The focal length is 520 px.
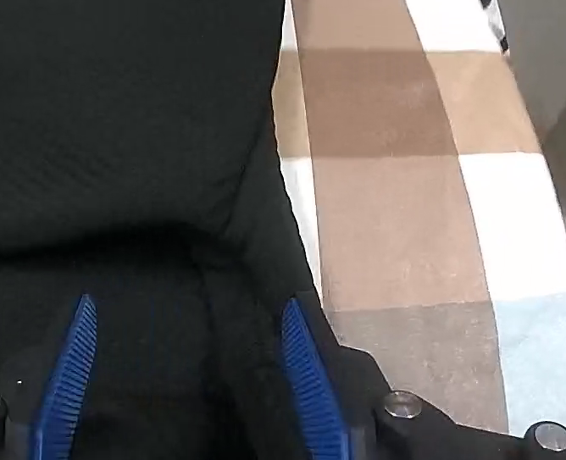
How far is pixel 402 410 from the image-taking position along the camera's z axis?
8.0 centimetres

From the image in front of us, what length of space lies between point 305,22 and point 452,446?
0.235 metres

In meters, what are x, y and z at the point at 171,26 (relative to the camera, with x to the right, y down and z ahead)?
(-0.053, -0.100, 0.237)

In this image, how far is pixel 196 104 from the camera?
0.692 feet

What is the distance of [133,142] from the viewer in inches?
7.78

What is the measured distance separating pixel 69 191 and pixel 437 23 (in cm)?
21.2

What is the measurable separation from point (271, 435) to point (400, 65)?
18.4 cm

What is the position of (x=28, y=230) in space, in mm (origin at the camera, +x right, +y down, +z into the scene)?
(-95, 2, 179)

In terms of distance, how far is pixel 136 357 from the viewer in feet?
0.561

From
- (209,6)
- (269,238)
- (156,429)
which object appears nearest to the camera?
(156,429)

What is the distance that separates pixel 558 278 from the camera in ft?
0.644

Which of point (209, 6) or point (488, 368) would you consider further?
point (209, 6)

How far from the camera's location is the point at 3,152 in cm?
20.0

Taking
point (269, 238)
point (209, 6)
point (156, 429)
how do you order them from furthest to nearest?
1. point (209, 6)
2. point (269, 238)
3. point (156, 429)

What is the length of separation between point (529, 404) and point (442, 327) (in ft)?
0.156

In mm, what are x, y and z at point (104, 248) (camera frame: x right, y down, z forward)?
(-67, 8, 189)

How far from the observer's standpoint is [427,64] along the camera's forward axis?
248 mm

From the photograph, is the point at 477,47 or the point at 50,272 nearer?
the point at 50,272

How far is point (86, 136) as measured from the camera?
0.202 metres

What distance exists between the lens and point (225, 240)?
175mm

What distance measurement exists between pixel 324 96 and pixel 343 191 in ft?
0.171

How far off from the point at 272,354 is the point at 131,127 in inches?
4.28
